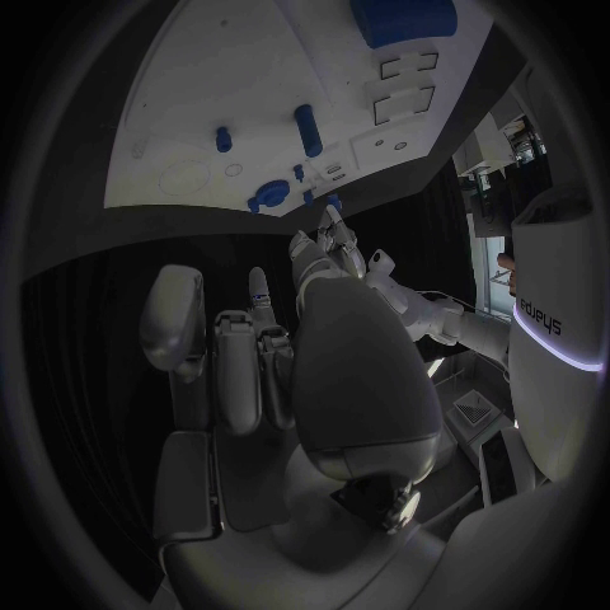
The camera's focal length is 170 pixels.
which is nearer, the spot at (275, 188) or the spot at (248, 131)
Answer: the spot at (248, 131)
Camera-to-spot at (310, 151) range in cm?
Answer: 12.3 centimetres
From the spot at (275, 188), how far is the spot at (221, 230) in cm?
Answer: 19.8 centimetres
